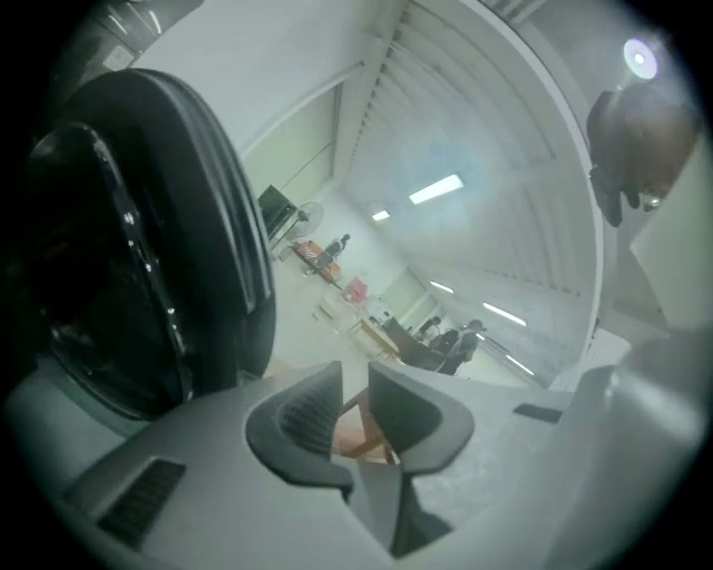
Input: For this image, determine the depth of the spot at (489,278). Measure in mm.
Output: The camera sees the spot at (489,278) at a depth of 3210 mm.
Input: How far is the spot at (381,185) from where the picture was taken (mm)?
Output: The spot at (381,185) lies at roughly 3771 mm from the camera.
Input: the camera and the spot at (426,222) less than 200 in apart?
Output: Yes
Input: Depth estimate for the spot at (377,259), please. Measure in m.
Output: The distance from the camera to the spot at (377,259) is 6.335 m.
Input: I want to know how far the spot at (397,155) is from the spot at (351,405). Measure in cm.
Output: The 3D distance between the spot at (397,155) and the spot at (351,405) comes to 347.3 cm.
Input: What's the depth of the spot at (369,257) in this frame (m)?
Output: Seen from the camera, the spot at (369,257) lies at a depth of 6.271 m.
